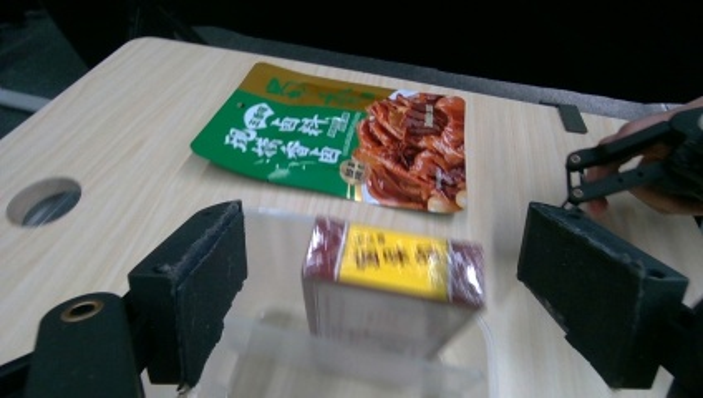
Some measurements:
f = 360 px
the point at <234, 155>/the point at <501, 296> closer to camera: the point at <501, 296>
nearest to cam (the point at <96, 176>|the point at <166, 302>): the point at <166, 302>
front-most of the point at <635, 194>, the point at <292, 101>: the point at <635, 194>
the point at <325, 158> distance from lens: 30.6 cm
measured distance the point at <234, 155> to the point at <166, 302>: 25.4 cm
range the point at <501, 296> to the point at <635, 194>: 12.4 cm
